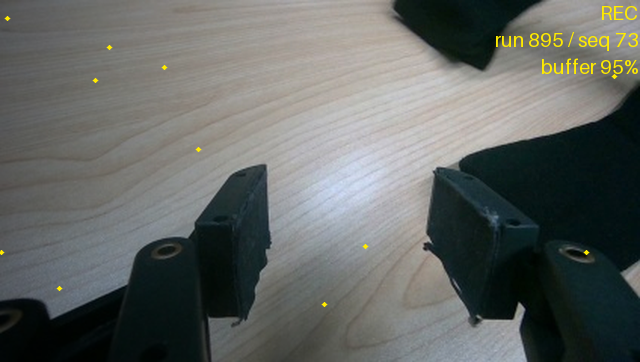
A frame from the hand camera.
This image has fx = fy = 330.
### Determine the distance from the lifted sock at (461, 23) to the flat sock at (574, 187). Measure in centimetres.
Estimated: 12.9 cm.

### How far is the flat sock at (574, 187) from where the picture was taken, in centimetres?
17.5 cm from the camera.

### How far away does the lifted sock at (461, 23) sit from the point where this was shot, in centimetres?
I'd say 22.5 cm.

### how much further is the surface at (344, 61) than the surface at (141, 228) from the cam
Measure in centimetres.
The surface at (344, 61) is farther by 8.9 cm.

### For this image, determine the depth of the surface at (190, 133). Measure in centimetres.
Somewhere near 15.9 cm.

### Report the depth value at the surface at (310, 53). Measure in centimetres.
Close to 21.4 cm.

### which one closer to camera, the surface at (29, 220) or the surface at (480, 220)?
That's the surface at (480, 220).

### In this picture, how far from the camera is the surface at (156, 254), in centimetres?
I'd estimate 6.8 cm.

